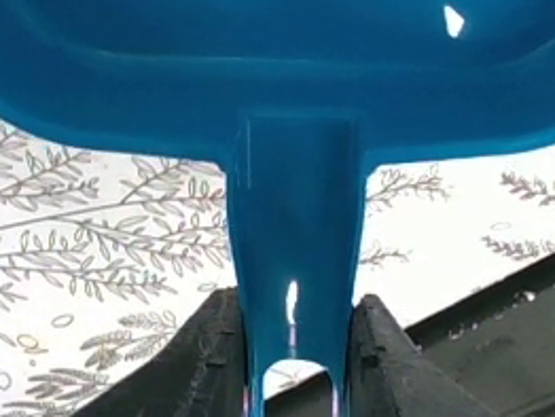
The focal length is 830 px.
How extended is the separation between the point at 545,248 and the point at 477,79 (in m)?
0.084

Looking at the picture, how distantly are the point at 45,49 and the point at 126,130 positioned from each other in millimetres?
24

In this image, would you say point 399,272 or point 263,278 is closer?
point 263,278

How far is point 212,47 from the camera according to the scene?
13.9 cm

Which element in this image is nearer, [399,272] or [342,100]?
[342,100]

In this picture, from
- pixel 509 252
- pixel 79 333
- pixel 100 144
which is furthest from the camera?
pixel 79 333

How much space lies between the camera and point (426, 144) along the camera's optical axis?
0.124 meters

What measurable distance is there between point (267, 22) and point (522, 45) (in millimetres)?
42

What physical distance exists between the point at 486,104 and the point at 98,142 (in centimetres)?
6.0

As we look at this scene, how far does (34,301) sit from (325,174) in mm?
137

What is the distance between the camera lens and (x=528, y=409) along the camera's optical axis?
245 mm

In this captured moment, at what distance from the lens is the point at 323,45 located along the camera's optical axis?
5.44 inches

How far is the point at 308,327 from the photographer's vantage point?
0.447 feet

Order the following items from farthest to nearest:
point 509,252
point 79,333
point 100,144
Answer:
1. point 79,333
2. point 509,252
3. point 100,144

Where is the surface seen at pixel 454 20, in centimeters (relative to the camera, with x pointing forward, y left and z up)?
(13.5, -2.9, 3.1)

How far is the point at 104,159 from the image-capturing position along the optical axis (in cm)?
20.2

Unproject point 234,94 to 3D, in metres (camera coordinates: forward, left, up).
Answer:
(0.135, 0.007, 0.019)

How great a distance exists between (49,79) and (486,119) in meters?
0.070

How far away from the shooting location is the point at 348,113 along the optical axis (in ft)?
0.427

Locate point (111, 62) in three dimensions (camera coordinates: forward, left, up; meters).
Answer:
(0.140, 0.028, 0.025)

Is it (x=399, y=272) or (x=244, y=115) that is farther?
(x=399, y=272)

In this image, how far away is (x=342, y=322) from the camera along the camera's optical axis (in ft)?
0.442

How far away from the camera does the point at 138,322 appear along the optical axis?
0.239 m
